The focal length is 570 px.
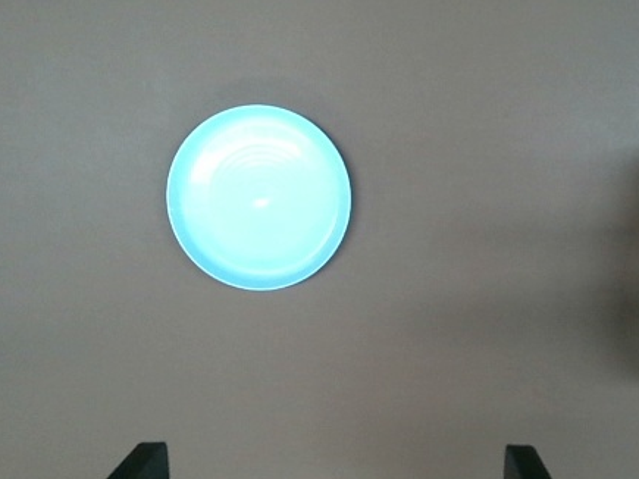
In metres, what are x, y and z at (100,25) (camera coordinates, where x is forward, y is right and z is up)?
(0.591, -0.215, 0.211)

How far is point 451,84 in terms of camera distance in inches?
22.30

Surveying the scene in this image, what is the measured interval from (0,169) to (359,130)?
36.9 centimetres

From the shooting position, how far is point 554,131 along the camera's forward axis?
0.56 meters

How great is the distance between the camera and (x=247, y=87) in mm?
584

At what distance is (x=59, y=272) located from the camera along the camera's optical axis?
2.039ft

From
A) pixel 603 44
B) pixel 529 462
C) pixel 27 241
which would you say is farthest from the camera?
pixel 27 241

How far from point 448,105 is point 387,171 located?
90 millimetres

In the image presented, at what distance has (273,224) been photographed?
590 mm

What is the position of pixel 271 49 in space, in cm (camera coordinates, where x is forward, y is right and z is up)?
(57.8, -4.7, 18.8)

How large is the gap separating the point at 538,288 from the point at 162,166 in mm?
410

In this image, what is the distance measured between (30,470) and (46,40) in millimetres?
460

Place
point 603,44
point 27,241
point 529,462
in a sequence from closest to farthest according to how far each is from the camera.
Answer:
point 529,462, point 603,44, point 27,241

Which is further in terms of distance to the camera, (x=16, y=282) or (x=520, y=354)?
(x=16, y=282)

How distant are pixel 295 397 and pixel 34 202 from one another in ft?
1.11

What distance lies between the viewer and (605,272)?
572 mm

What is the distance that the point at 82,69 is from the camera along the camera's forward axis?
0.60 m

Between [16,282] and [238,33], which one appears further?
[16,282]

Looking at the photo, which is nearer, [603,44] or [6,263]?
[603,44]

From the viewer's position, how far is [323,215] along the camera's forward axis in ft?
1.91

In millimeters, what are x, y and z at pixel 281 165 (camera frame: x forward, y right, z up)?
(582, -37, 74)

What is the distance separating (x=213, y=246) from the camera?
1.957 ft

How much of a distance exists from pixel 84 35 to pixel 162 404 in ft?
1.27
